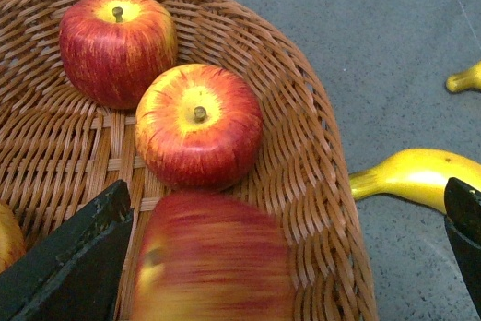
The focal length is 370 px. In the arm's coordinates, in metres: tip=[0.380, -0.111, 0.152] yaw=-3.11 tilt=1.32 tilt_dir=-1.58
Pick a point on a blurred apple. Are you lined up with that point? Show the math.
Blurred apple: pixel (212, 262)
Spot straight below the gripper: (221, 319)
Offset right in the picture ≈ -0.011 m
Offset up in the picture ≈ 0.004 m
Picture right, in the arm's axes = (cos(yaw), sin(yaw)) = (cos(-3.11), sin(-3.11)) = (-1.000, -0.032)
Picture up, in the arm's axes = (-sin(yaw), cos(yaw)) = (0.032, -1.000)
Move = offset right × picture right + offset up × picture up = -0.011 × (-1.000, -0.032) + 0.004 × (0.032, -1.000) = (0.011, -0.004) m
Target = tip + move = (0.380, -0.111) + (0.011, -0.004) = (0.391, -0.115) m
Distance to move = √(0.011² + (-0.004)²) = 0.012 m
Lined up (within 0.02 m)? 0.012 < 0.02, so yes
